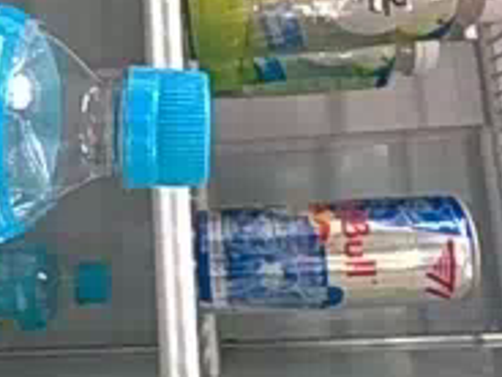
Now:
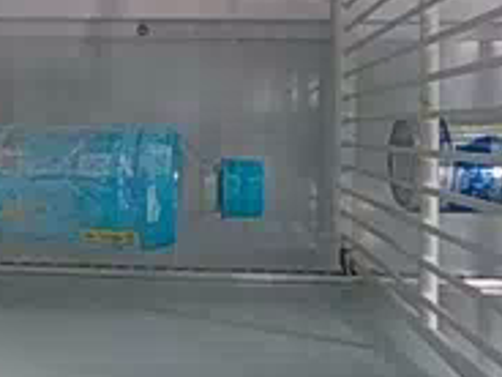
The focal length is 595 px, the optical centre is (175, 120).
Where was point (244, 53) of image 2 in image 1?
hidden
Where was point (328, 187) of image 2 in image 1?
hidden
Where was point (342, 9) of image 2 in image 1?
hidden
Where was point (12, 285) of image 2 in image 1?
out of view
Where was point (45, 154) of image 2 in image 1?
out of view
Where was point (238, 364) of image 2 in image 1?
out of view
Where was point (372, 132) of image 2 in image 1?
hidden
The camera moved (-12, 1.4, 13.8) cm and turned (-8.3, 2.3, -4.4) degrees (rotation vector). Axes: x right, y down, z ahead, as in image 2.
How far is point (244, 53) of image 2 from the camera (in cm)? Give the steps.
Same point in image 1: hidden, so can't triangulate
Estimated depth ≈ 46.0 cm
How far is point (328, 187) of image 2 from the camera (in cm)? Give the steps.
Same point in image 1: hidden, so can't triangulate
Estimated depth ≈ 45.2 cm
